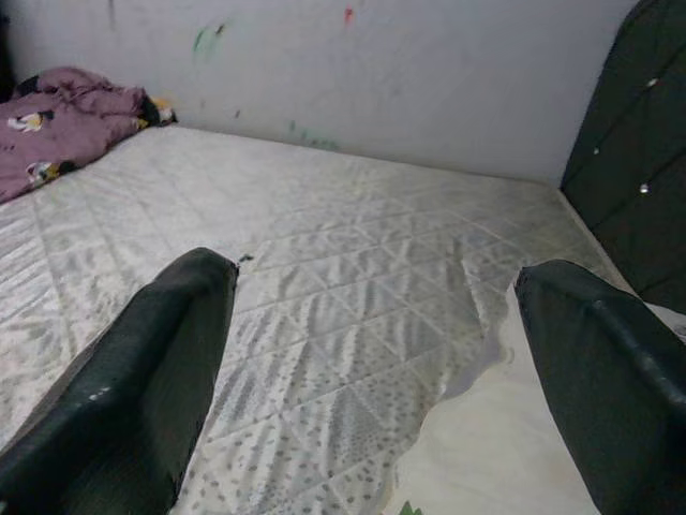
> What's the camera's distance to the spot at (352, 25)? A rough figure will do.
123 cm
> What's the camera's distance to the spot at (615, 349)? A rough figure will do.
7 cm
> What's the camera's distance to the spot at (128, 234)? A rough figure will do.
84 cm
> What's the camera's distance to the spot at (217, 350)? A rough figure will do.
9 cm
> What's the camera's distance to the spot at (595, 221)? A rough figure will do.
105 cm
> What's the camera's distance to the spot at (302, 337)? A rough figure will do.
65 cm
